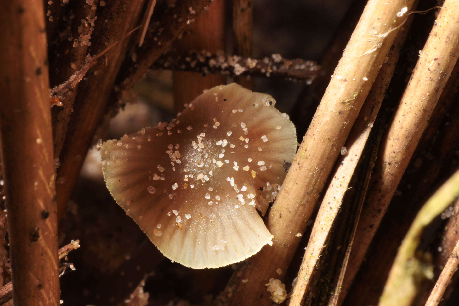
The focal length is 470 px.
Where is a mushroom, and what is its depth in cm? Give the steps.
Pixel: (204, 175)
Edges: (139, 225), (285, 115)
Span in pixels = sqrt((285 - 139)**2 + (225 - 115)**2) = 183 px
Physical span ~ 1.3 cm
Distance from the camera = focal length * physical span / span in pixels = 470 * 1.3 / 183 = 3.3 cm
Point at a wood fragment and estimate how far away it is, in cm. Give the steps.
Pixel: (239, 65)
Edges: (155, 61), (319, 70)
Span in pixels = sqrt((319 - 155)**2 + (70 - 61)**2) = 164 px
Physical span ~ 1.3 cm
Distance from the camera = focal length * physical span / span in pixels = 470 * 1.3 / 164 = 3.7 cm
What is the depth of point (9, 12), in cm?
2.2
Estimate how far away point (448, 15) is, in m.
0.029
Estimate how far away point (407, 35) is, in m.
0.031
